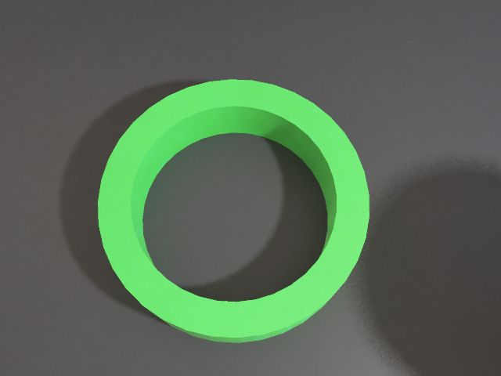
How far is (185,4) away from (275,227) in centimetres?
11.7

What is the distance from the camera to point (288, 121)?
0.212 meters

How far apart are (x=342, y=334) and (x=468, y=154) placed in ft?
0.311

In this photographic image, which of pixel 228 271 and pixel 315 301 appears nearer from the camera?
pixel 315 301

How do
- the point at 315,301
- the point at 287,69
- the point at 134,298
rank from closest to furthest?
the point at 315,301 < the point at 134,298 < the point at 287,69

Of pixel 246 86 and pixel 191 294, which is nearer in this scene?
pixel 191 294

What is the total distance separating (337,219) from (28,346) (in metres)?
0.126

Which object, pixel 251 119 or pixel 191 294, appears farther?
pixel 251 119

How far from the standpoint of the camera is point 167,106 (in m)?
0.214

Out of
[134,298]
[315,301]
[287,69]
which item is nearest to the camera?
[315,301]

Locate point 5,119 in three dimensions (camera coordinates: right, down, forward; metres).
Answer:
(-0.107, -0.030, 0.238)

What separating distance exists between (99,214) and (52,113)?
6.7cm

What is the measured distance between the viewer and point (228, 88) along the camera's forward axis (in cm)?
21.6

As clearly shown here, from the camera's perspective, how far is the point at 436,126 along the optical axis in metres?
0.238

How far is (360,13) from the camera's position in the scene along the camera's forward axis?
10.15 inches

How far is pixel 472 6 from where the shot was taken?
0.259 m

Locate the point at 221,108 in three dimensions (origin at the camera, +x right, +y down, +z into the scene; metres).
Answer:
(-0.012, -0.031, 0.214)

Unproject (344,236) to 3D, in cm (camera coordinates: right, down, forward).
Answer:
(3.4, 1.8, 19.6)

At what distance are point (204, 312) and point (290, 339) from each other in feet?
0.131

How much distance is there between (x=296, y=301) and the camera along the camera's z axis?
188 mm

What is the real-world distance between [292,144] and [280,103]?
0.021 m

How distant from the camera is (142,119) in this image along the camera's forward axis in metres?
0.212

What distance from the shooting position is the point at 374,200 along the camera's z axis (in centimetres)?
22.6
